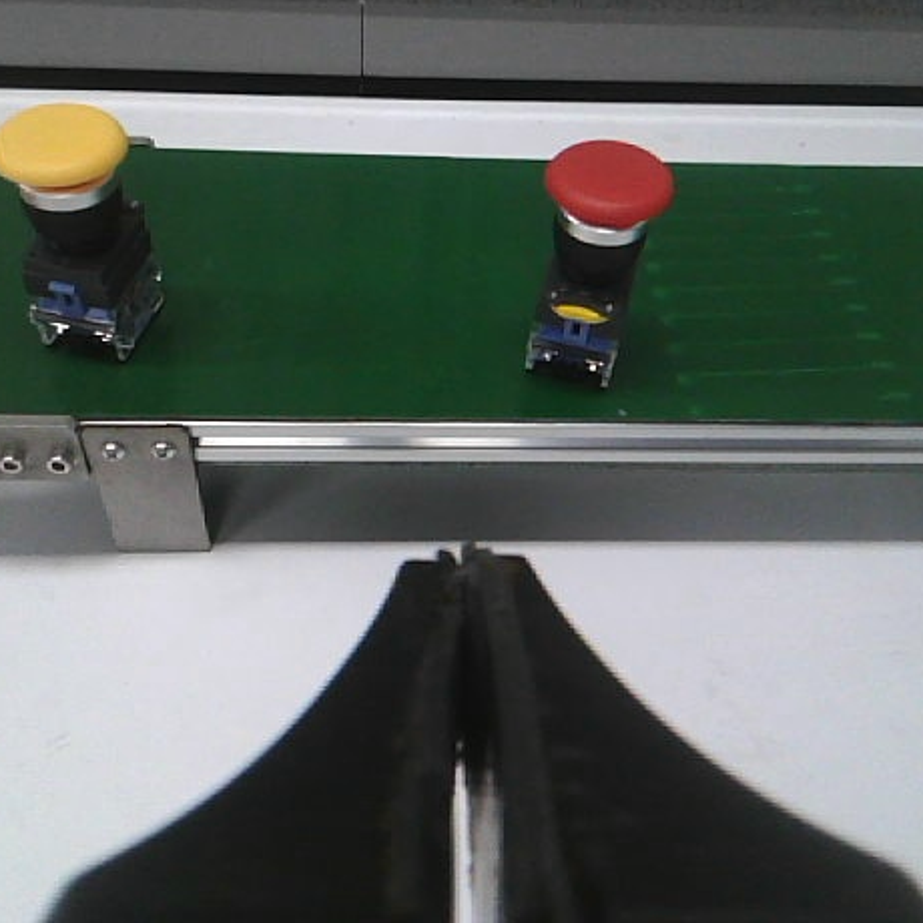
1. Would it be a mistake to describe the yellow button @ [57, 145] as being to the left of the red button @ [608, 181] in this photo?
no
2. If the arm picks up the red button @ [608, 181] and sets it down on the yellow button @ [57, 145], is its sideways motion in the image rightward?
no
